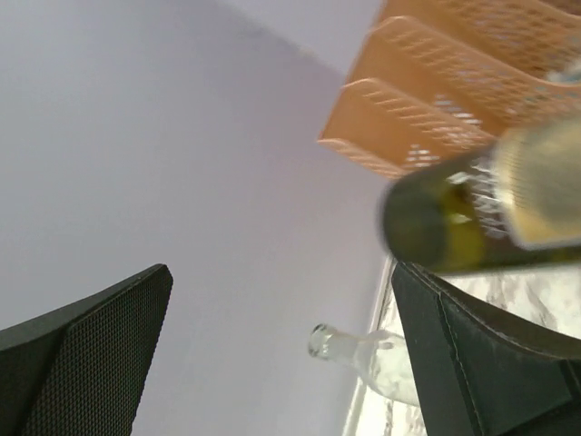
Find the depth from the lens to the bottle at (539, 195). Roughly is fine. About 7 in.
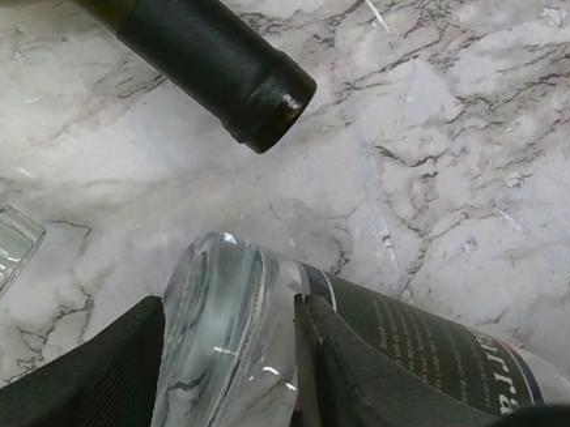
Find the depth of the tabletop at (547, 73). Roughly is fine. About 10 in.
